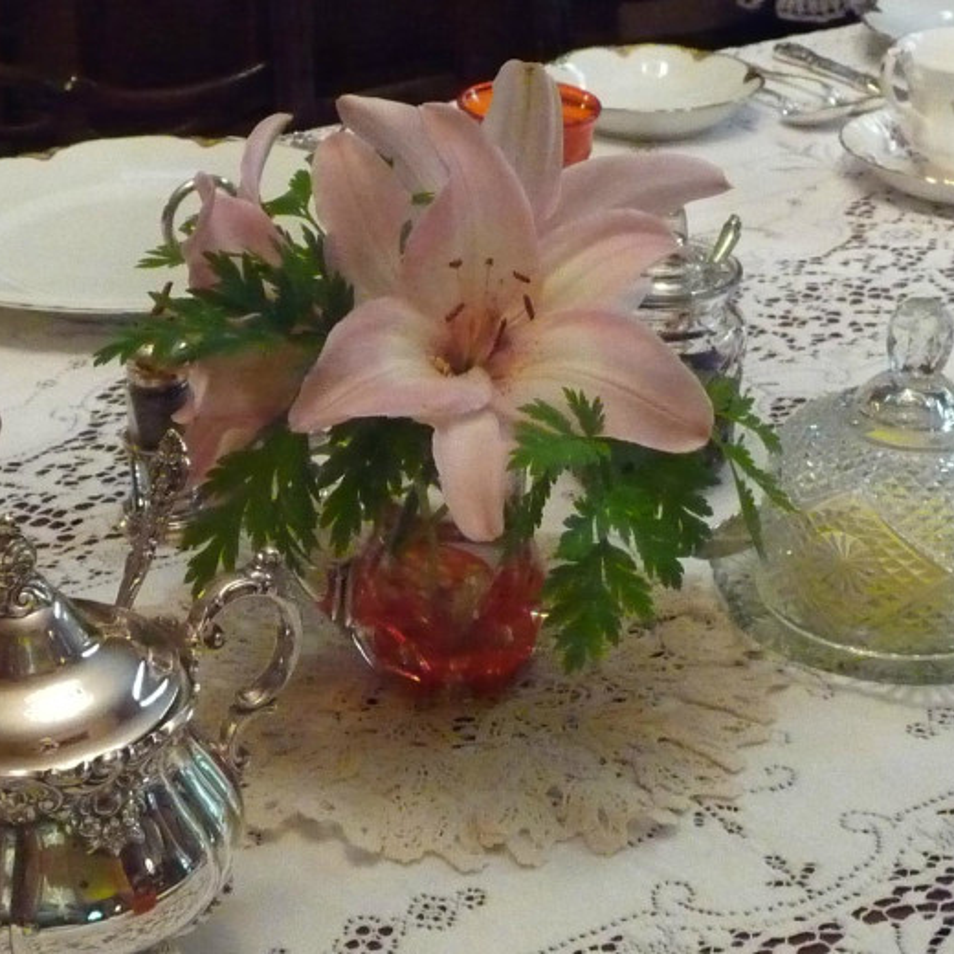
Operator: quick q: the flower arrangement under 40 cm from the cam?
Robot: No
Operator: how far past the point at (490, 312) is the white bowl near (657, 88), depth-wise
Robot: About 69.7 cm
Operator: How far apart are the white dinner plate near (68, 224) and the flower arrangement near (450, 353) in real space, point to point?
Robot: About 55.2 cm
